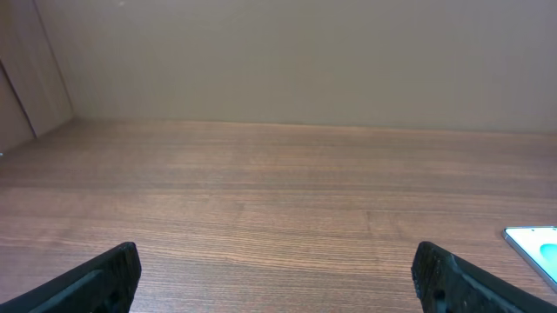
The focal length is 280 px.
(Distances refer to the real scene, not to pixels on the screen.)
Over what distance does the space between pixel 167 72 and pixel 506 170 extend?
67.1cm

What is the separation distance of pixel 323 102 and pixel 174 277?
45.1cm

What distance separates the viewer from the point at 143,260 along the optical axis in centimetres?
30.7

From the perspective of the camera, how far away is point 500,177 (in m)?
0.45

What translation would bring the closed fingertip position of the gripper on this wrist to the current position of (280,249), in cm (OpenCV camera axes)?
(0.3, 7.2, 22.5)

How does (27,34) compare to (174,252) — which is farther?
(27,34)

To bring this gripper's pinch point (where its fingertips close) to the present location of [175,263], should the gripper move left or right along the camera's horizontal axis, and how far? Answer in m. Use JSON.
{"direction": "left", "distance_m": 0.111}

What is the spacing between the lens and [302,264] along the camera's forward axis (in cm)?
30.2

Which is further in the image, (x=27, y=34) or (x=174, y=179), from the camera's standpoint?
(x=27, y=34)

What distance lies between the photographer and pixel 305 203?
0.39 m

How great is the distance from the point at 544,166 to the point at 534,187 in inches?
3.51

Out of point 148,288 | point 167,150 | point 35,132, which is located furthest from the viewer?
point 35,132

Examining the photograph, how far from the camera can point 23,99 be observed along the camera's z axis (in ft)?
1.83

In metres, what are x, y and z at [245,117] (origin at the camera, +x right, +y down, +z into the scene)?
(-0.075, -0.090, 0.642)

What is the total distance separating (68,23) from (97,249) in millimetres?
514

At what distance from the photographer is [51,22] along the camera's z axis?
0.58 metres

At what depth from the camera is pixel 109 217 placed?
1.206ft

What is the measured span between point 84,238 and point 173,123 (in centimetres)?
35.5

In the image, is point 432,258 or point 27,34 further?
point 27,34

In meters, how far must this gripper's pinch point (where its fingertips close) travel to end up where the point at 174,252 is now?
0.26

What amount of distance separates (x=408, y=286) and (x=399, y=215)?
11.1 cm

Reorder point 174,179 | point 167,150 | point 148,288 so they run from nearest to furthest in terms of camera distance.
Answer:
point 148,288, point 174,179, point 167,150

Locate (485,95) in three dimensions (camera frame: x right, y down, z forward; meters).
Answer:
(0.425, -0.128, 0.575)

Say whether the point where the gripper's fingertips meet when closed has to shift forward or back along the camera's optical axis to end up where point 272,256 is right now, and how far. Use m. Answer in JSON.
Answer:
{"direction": "forward", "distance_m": 0.217}

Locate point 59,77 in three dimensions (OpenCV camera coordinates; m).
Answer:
(-0.496, -0.180, 0.630)

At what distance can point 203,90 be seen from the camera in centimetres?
62.0

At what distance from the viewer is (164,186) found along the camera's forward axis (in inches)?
16.86
